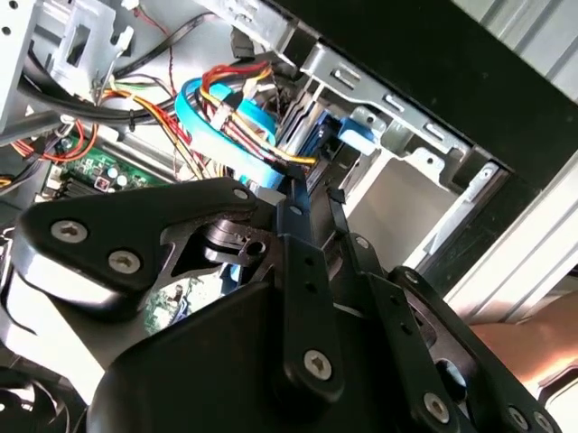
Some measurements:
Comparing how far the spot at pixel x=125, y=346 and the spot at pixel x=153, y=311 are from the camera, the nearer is the spot at pixel x=125, y=346.
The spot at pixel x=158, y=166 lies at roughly 31.8 centimetres from the camera.
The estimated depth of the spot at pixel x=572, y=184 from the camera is 35.2 centimetres.
